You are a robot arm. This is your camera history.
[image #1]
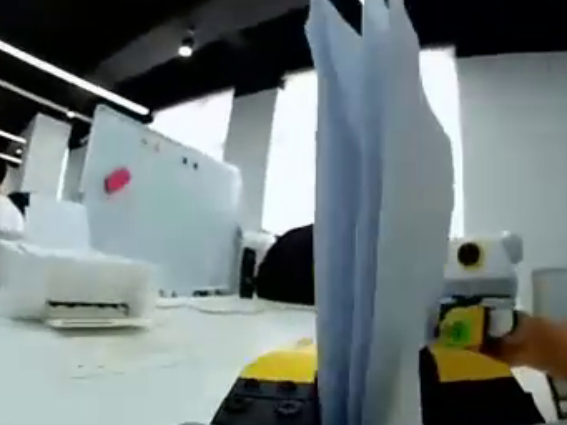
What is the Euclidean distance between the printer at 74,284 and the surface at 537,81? It comes to 9.3 feet.
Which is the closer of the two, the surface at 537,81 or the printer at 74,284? The printer at 74,284 is closer to the camera.
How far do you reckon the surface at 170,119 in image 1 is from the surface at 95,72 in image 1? Best guess: 4.2 feet.
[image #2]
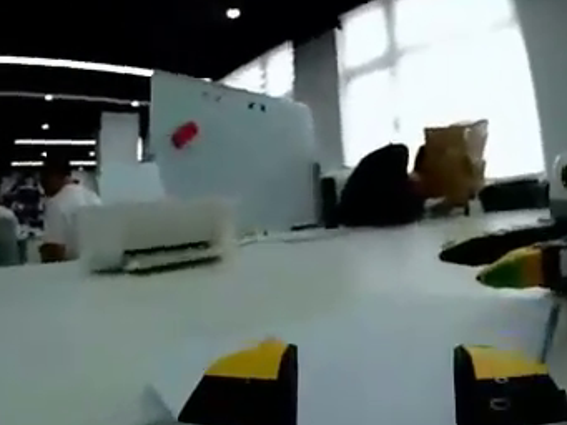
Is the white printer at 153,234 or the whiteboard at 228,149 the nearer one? Going with the white printer.
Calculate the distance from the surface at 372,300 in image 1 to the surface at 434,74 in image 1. Estimated: 9.4 feet.
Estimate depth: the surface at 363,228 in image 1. Depth: 0.3 feet.
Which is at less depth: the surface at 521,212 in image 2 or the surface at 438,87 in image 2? The surface at 521,212 in image 2 sits closer.
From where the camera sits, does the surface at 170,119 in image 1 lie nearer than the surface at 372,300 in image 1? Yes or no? No.
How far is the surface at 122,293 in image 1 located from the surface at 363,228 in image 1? Estimated: 2.9 feet.
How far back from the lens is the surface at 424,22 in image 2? That's 7.9 feet.
